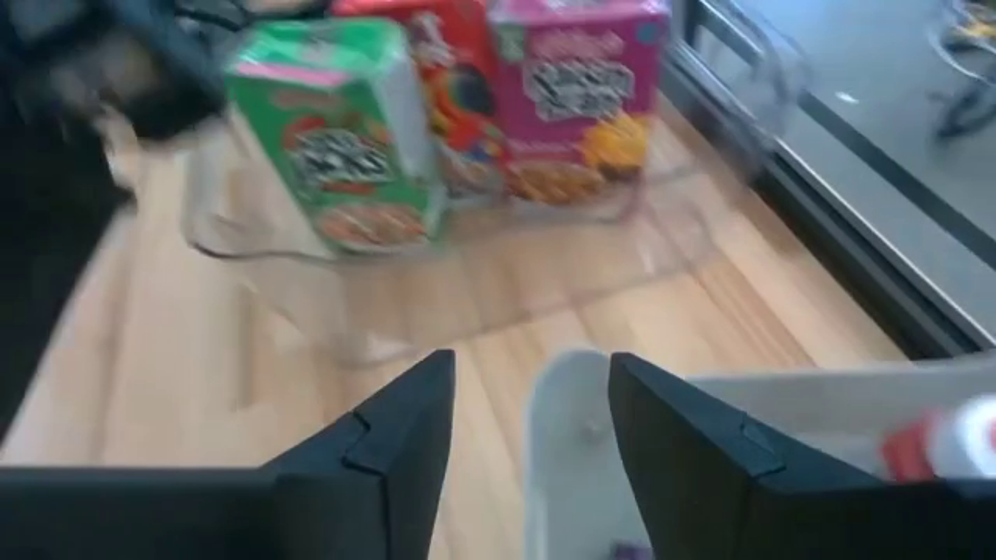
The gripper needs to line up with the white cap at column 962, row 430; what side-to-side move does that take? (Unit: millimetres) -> 103 right
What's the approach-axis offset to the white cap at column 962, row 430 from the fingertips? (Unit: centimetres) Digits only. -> 0.6
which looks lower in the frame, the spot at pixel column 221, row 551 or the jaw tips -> the spot at pixel column 221, row 551
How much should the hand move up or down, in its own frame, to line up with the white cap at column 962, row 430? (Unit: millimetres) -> 21 down
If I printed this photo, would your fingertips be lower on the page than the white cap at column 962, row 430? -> no
